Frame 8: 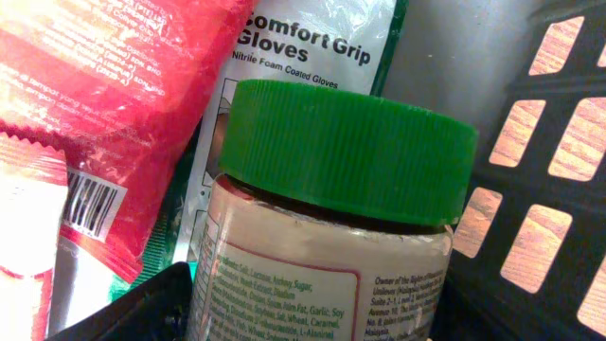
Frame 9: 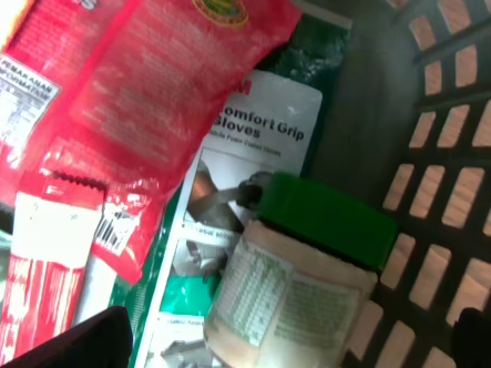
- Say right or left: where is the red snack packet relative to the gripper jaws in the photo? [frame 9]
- Left
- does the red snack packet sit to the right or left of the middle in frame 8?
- Left
